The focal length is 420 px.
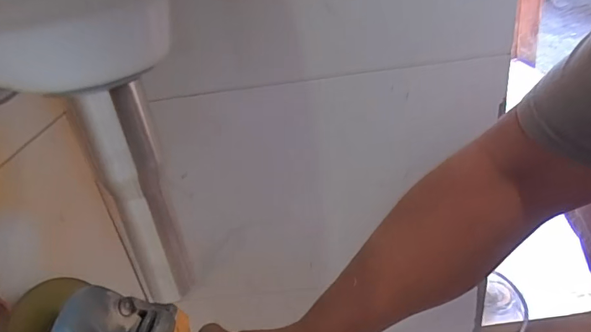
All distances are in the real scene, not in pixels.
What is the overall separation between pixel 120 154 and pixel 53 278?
23.0cm

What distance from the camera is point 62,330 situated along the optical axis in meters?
0.323

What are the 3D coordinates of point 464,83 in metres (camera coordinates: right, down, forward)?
(0.180, -0.088, 0.454)

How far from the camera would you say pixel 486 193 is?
0.344 meters

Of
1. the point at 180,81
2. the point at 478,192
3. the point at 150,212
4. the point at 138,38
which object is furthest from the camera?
the point at 180,81

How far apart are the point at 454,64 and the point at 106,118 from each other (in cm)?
35.6

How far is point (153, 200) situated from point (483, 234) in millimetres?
265

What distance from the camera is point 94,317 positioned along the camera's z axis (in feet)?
1.093

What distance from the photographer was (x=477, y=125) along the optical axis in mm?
477

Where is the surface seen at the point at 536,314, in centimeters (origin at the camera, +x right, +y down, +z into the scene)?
(45.5, 28.0, 80.1)

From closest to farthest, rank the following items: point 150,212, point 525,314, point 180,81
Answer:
point 150,212 < point 180,81 < point 525,314

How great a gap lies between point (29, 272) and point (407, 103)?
40.3 cm

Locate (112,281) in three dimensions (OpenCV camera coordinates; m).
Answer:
(-0.180, 0.114, 0.417)

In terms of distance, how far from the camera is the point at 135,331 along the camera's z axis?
0.347 metres

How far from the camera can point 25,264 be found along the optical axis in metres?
0.367

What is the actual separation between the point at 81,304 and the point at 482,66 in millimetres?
437

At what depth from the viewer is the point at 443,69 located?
0.446 m

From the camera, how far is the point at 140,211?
24.3 centimetres

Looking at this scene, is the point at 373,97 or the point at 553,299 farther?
the point at 553,299

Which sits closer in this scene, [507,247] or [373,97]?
[507,247]

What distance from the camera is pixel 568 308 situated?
0.809 metres

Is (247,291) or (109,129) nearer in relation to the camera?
(109,129)

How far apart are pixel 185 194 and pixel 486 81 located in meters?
0.366
